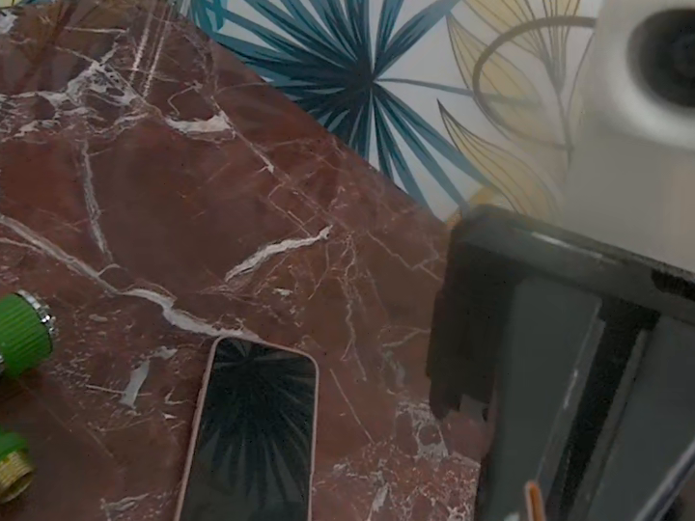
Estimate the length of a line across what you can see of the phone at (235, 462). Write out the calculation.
Real size ~ 7.3 cm
Edge pixels: (188, 453), (310, 478)
Size in pixels = sqrt((310 - 188)**2 + (478 - 453)**2) = 125 px
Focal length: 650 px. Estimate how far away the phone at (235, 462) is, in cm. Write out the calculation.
Depth = focal length * real size / size in pixels = 650 * 7.3 / 125 = 38.0 cm
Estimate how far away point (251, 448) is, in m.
0.390
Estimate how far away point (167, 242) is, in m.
0.487
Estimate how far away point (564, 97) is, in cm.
67.9
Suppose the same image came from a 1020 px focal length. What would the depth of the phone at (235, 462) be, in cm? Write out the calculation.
Depth = focal length * real size / size in pixels = 1020 * 7.3 / 125 = 59.6 cm
